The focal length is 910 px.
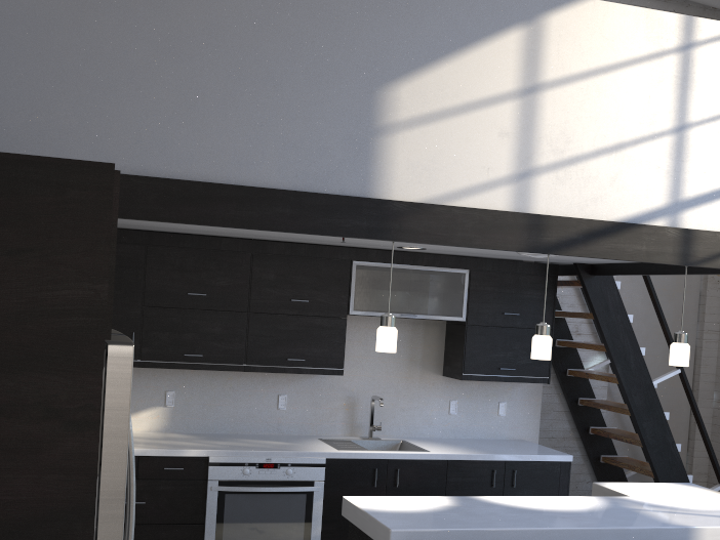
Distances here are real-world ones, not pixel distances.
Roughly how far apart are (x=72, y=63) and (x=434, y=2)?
5.68 ft

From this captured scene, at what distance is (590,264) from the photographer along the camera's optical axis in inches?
268

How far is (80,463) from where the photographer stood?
205 cm

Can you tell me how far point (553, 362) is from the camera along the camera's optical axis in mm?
7729

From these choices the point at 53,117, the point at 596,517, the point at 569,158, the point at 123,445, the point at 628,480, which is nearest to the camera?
the point at 123,445

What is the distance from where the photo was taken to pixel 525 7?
464 centimetres

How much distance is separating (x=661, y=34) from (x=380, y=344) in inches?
86.1

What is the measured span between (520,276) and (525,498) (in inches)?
100

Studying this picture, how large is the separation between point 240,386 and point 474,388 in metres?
1.86

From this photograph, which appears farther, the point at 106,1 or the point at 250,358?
the point at 250,358

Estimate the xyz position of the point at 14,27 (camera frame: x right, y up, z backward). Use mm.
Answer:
(-1457, 1026, -3820)

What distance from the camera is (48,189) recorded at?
2035 mm

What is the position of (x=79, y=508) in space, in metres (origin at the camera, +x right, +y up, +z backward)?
(-0.65, -0.56, -2.05)

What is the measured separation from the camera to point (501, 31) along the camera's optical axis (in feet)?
15.1

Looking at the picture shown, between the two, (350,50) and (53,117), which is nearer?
(53,117)

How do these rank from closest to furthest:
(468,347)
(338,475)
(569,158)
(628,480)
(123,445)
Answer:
1. (123,445)
2. (569,158)
3. (338,475)
4. (468,347)
5. (628,480)

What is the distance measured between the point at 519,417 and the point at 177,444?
2820mm

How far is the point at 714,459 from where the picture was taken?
7.18m

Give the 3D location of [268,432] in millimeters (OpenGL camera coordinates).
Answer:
(-668, -1189, -6550)

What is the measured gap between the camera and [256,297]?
6195 mm

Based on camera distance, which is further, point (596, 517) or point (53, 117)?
point (596, 517)

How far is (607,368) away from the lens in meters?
7.99

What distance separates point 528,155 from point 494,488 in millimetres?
2763
